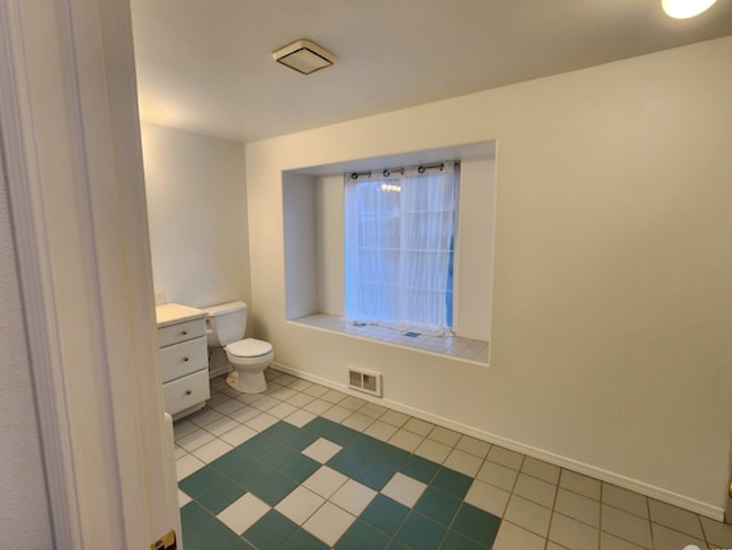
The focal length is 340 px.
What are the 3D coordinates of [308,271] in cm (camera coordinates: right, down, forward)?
(-58, -5, 349)

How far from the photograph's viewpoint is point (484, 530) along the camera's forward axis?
64.3 inches

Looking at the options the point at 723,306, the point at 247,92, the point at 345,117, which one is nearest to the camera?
the point at 723,306

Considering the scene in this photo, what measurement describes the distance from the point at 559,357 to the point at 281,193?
97.6 inches

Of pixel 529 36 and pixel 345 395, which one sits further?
pixel 345 395

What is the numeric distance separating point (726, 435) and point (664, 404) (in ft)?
0.79

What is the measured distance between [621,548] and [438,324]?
5.38 feet

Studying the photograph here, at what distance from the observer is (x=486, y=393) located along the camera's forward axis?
2240mm

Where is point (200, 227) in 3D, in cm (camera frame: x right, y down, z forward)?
(-145, -42, 297)

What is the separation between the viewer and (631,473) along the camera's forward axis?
186 centimetres

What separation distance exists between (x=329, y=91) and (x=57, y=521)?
212 centimetres

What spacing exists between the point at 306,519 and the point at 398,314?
1.72 metres

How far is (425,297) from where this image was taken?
2.93 metres

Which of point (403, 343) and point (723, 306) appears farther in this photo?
point (403, 343)

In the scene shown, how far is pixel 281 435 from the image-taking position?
2.33 meters

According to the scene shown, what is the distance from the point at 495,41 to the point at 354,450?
235cm

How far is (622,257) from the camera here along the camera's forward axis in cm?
177

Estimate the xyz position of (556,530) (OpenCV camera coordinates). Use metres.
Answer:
(0.88, 1.18, 1.63)

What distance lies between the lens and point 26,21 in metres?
0.37

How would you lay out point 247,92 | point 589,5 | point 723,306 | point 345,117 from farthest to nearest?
1. point 345,117
2. point 247,92
3. point 723,306
4. point 589,5

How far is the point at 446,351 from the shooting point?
251 cm

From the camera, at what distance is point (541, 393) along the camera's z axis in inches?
80.7

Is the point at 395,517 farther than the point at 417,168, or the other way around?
the point at 417,168
